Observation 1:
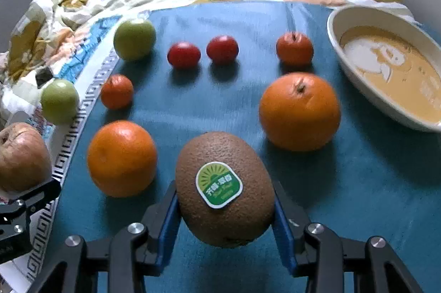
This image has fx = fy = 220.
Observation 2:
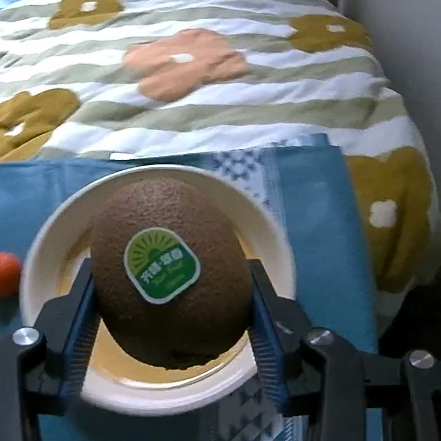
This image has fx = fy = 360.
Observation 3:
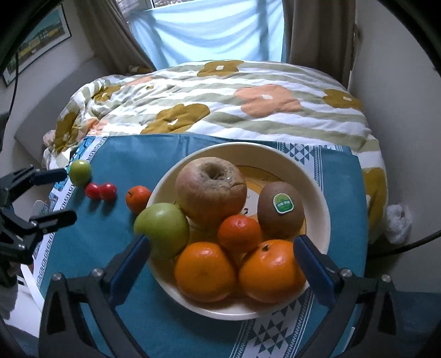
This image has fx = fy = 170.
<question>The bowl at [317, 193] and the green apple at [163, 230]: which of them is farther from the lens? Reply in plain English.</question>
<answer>I think the bowl.</answer>
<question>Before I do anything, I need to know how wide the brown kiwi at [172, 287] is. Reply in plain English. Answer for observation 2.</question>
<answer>Roughly 4.5 centimeters.</answer>
